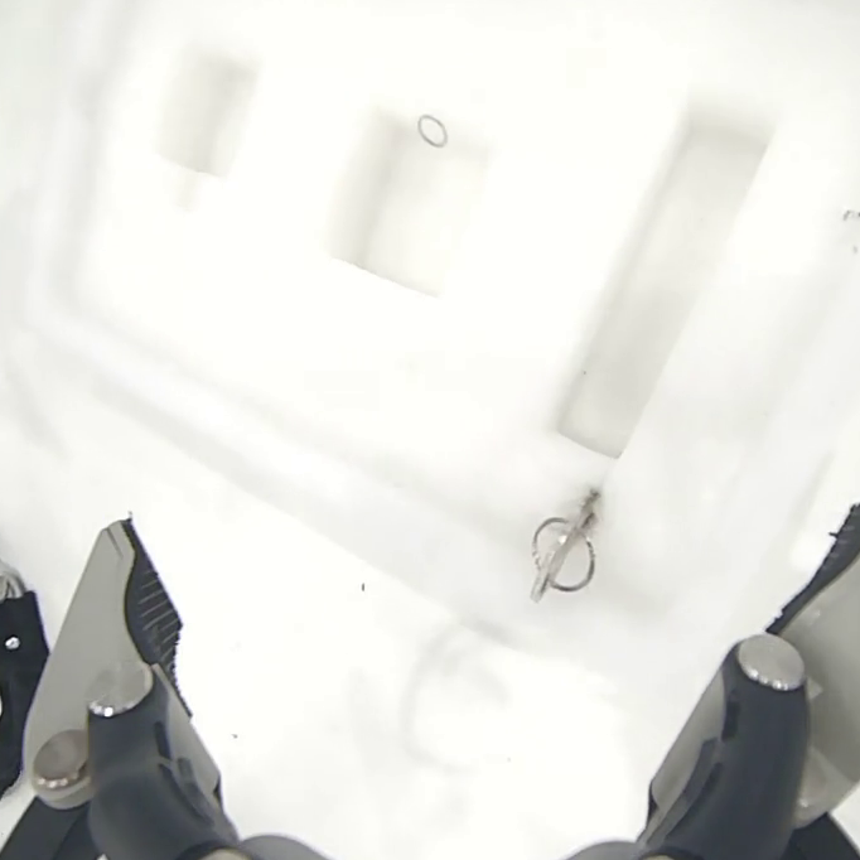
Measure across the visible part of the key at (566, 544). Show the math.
Physical size ≈ 1.8 cm
Opposite edges: (533, 542), (593, 547)
Size in pixels = √((593 - 533)² + (547 - 542)²) = 60 px
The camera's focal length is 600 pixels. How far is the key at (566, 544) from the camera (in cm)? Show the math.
Depth = focal length · physical size / size in pixels = 600 · 1.8 / 60 = 18.0 cm
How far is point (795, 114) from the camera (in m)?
0.149
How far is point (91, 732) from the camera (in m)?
0.079
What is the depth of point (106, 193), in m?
0.237
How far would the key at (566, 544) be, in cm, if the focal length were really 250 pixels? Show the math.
Depth = focal length · physical size / size in pixels = 250 · 1.8 / 60 = 7.5 cm
